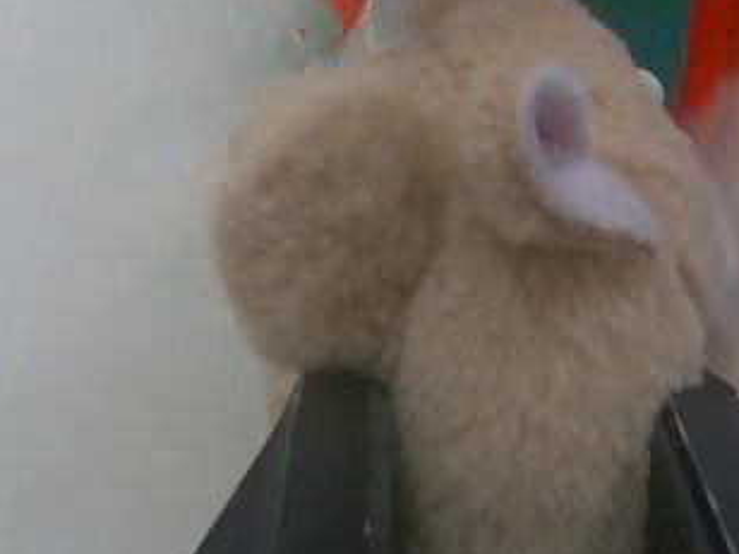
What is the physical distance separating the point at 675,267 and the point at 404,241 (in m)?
0.023

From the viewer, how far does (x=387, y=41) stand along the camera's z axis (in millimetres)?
91

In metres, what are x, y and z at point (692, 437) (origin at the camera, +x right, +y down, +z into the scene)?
(0.025, 0.012, 0.071)

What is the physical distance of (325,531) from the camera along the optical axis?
63mm

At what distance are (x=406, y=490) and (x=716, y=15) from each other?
10.9cm

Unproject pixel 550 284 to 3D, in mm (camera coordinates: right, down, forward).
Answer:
(15, 1, 77)

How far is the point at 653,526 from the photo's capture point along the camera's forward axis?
2.82 inches

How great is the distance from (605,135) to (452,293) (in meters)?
0.021

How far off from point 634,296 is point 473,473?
2.0cm

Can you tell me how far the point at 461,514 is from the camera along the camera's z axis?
0.074 meters

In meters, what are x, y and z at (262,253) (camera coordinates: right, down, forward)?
(-0.009, -0.002, 0.082)

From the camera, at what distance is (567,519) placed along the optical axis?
7.2cm

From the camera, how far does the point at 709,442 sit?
0.071m

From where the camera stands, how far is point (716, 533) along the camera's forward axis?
6.4 centimetres

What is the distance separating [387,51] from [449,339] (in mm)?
30

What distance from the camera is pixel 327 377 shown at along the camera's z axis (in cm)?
8.1

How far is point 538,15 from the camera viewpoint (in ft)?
0.310
